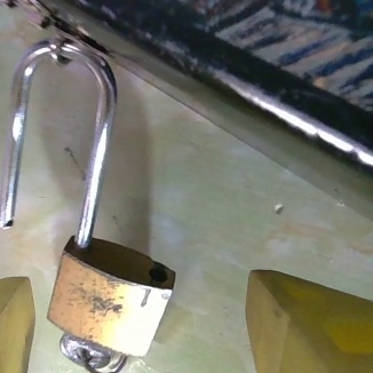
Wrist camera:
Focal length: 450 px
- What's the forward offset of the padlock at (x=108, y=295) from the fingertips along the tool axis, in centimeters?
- 1.5 centimeters
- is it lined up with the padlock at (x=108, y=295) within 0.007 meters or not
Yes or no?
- No
